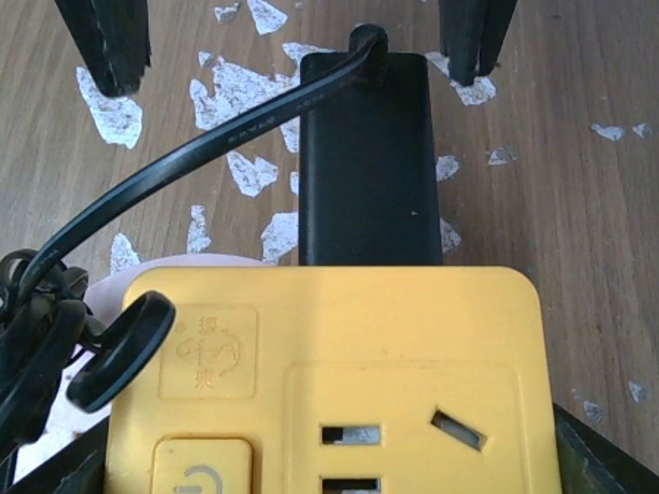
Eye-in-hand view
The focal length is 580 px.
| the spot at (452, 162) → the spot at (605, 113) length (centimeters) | 5.7 |
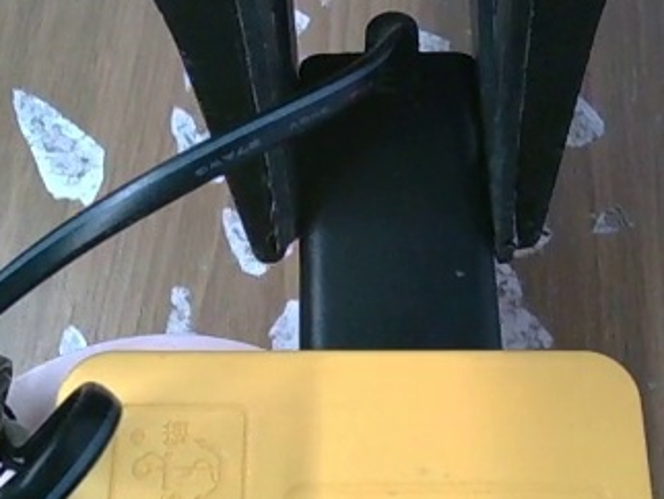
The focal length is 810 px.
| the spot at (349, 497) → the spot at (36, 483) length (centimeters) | 2.9 |
